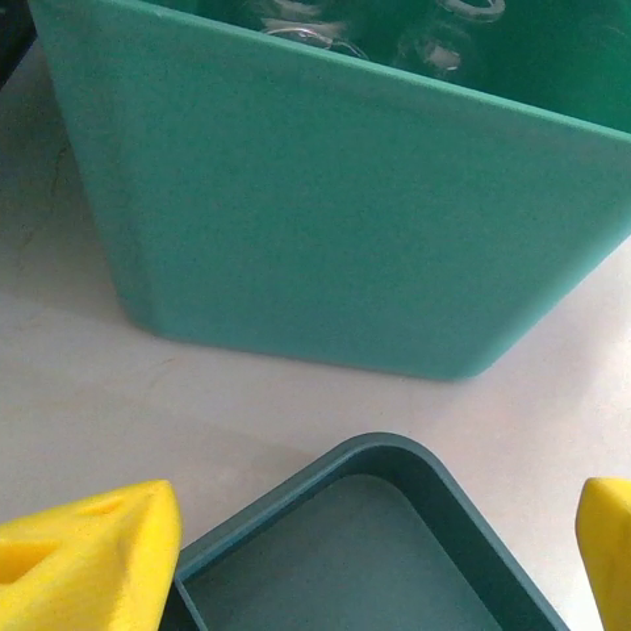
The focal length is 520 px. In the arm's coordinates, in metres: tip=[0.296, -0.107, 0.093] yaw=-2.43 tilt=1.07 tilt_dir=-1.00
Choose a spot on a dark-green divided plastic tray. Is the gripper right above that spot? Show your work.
Dark-green divided plastic tray: pixel (371, 539)
Where the gripper would land: (314, 572)
Gap right in the picture ≈ 0.017 m
Gap up in the picture ≈ 0.010 m
Picture right, in the arm's axes = (cos(yaw), sin(yaw)) = (cos(-2.43), sin(-2.43)) = (-0.757, -0.653)
Picture up, in the arm's axes = (-sin(yaw), cos(yaw)) = (0.653, -0.757)
Move = gap right · picture right + gap up · picture up = 0.017 · (-0.757, -0.653) + 0.010 · (0.653, -0.757) = (-0.006, -0.019) m
New position = tip + move = (0.296, -0.107) + (-0.006, -0.019) = (0.290, -0.126) m
Length of the move = √((-0.006)² + (-0.019)²) = 0.01992 m
Lined up (within 0.02 m)? 0.01992 < 0.02, so yes
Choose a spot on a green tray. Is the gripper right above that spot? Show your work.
Green tray: pixel (306, 203)
Where the gripper would land: (314, 572)
Gap right in the picture ≈ -0.020 m
Gap up in the picture ≈ 0.064 m
Picture right, in the arm's axes = (cos(yaw), sin(yaw)) = (cos(-2.43), sin(-2.43)) = (-0.757, -0.653)
Picture up, in the arm's axes = (-sin(yaw), cos(yaw)) = (0.653, -0.757)
Move = gap right · picture right + gap up · picture up = -0.020 · (-0.757, -0.653) + 0.064 · (0.653, -0.757) = (0.057, -0.035) m
New position = tip + move = (0.296, -0.107) + (0.057, -0.035) = (0.353, -0.142) m
Length of the move = √(0.057² + (-0.035)²) = 0.067 m
Lined up (within 0.02 m)? 0.067 ≥ 0.02, so no
